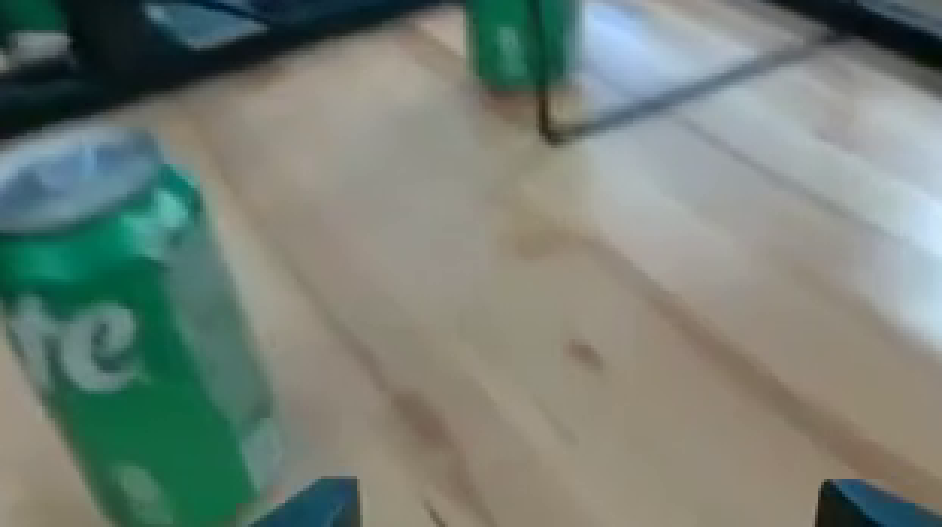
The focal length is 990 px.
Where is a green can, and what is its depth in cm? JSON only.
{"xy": [92, 246], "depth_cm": 25.1}
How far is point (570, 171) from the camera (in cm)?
48.0
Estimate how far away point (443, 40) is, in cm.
62.3
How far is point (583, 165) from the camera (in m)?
0.48
